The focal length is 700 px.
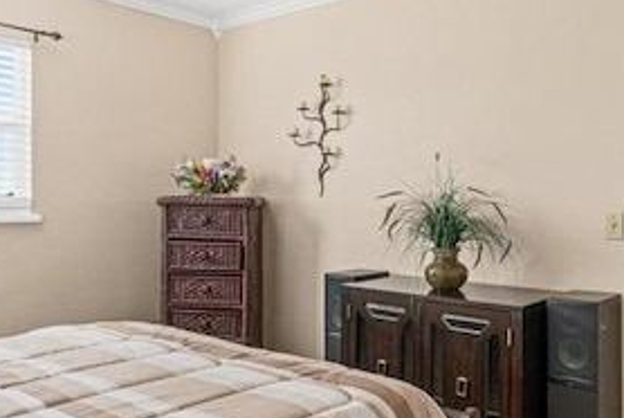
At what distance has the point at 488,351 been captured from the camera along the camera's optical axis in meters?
2.78

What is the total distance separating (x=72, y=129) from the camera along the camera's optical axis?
3928 millimetres

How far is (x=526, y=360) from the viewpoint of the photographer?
271 centimetres

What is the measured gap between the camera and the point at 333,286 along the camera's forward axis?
138 inches

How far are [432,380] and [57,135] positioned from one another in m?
2.40

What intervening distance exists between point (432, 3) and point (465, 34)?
0.90ft

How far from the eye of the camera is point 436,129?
3.54m

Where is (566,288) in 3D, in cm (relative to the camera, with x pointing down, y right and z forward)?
(36, 115, 310)

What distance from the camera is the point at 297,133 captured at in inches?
163

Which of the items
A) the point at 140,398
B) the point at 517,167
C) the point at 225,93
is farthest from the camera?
the point at 225,93

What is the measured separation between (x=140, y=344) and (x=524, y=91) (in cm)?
206

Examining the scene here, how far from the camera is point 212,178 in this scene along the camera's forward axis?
4091 mm

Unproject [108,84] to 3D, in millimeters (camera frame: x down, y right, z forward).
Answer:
(-722, -1174, 4077)

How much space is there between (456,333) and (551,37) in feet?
4.61

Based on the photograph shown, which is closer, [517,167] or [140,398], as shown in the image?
[140,398]

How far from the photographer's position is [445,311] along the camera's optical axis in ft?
9.54

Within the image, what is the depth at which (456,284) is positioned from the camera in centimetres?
307

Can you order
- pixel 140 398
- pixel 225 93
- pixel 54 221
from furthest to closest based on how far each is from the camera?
pixel 225 93 > pixel 54 221 > pixel 140 398

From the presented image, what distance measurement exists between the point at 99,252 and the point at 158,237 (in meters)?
0.40

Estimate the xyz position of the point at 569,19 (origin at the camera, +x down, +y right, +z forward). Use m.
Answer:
(-0.85, 1.15, 3.08)

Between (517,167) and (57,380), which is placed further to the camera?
(517,167)

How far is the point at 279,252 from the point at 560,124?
189 centimetres

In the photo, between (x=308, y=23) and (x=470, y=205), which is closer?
(x=470, y=205)
